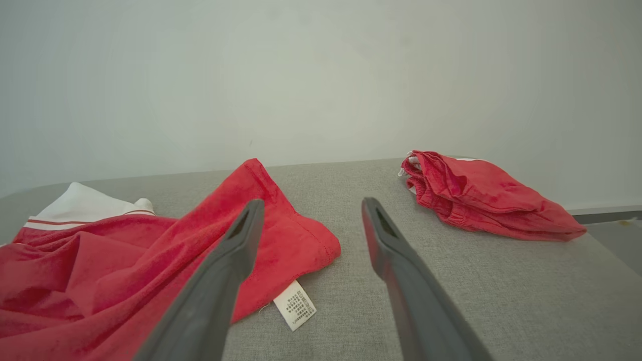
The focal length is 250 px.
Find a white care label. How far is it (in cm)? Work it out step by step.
Position in the image: (293, 302)
Endpoints: (284, 290), (305, 321)
Size in the image = √((305 - 284)² + (321 - 290)²) = 37 px
Real size ≈ 3.0 cm
Distance from the camera = focal length · real size / size in the image = 250 · 3.0 / 37 = 20.3 cm
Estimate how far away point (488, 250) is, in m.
0.251
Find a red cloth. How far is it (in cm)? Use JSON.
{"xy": [480, 201], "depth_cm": 25.7}
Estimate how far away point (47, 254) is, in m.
0.213
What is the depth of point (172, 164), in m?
0.672
